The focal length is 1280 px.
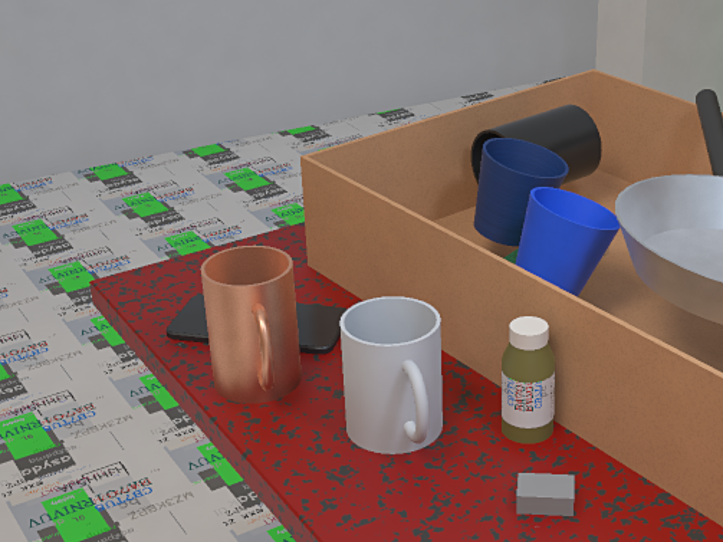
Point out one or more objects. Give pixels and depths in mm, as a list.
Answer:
- cup [510,186]: 1215 mm
- block [545,495]: 929 mm
- mug [252,324]: 1054 mm

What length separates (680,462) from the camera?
930 millimetres

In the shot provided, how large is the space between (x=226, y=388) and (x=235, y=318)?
0.242ft

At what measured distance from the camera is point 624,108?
142.9 cm

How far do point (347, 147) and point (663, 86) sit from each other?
5.744ft

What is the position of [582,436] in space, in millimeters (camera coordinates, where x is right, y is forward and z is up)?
(177, 1018, -132)

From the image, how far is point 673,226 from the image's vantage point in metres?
1.13

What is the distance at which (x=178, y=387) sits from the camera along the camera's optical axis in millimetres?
1130

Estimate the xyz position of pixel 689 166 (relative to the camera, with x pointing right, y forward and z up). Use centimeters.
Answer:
(35.5, 137.4, 11.4)

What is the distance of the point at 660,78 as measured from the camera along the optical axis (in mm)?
2849

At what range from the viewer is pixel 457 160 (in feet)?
4.52

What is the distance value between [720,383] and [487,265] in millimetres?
247

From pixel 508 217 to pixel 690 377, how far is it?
375 millimetres

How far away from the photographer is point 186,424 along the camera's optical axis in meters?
2.32

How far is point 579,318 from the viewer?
977mm
